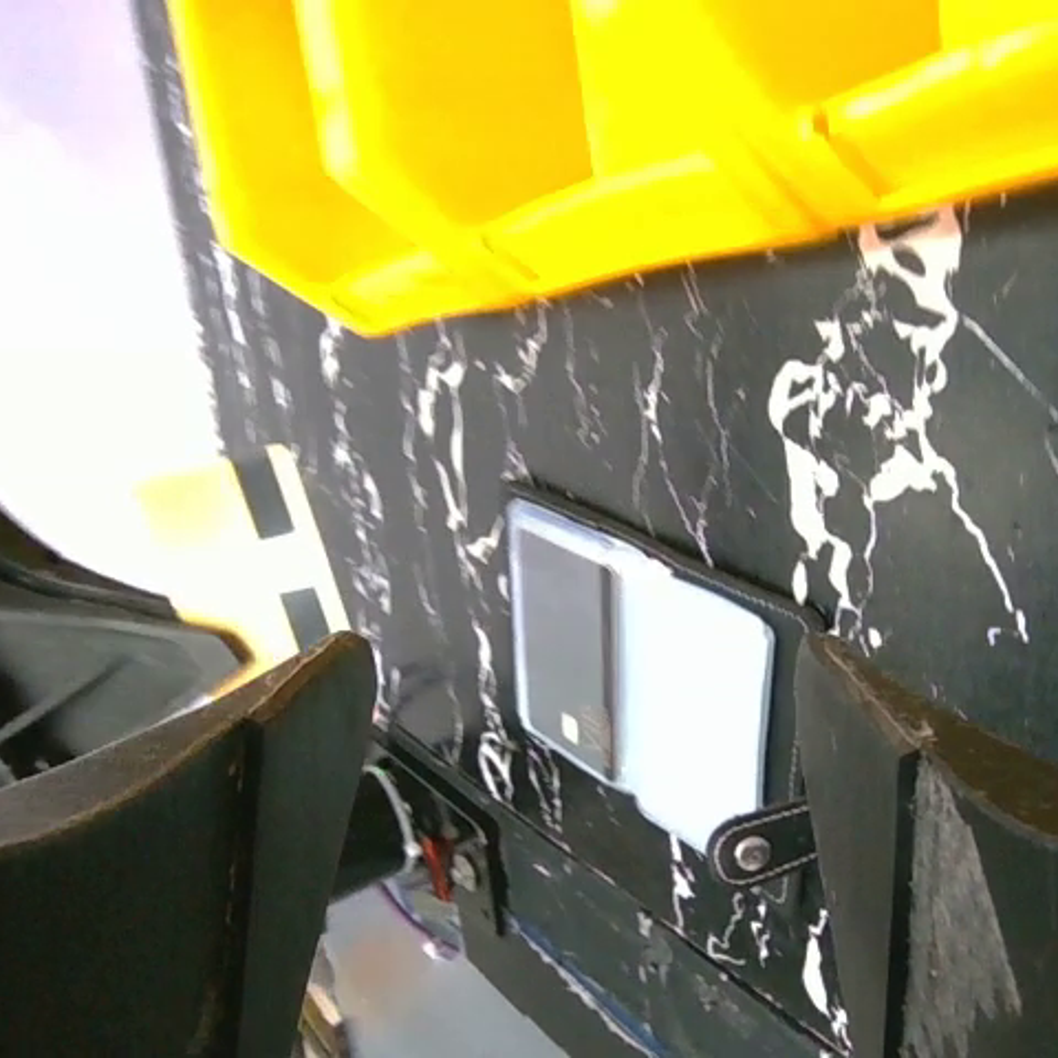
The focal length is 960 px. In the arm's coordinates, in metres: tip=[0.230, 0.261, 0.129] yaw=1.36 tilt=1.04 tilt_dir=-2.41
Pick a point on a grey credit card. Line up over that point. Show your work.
Grey credit card: at (565, 583)
Going straight down, the gripper lands at: (996, 515)
Offset right in the picture ≈ -0.152 m
Offset up in the picture ≈ -0.062 m
Picture right, in the arm's axes = (cos(yaw), sin(yaw)) = (cos(1.36), sin(1.36)) = (0.209, 0.978)
Picture up, in the arm's axes = (-sin(yaw), cos(yaw)) = (-0.978, 0.209)
Move = offset right · picture right + offset up · picture up = -0.152 · (0.209, 0.978) + (-0.062) · (-0.978, 0.209) = (0.029, -0.162) m
Goal = tip + move = (0.230, 0.261) + (0.029, -0.162) = (0.259, 0.099) m
Length of the move = √(0.029² + (-0.162)²) = 0.165 m
Lined up already (within 0.02 m)? 0.165 ≥ 0.02, so no
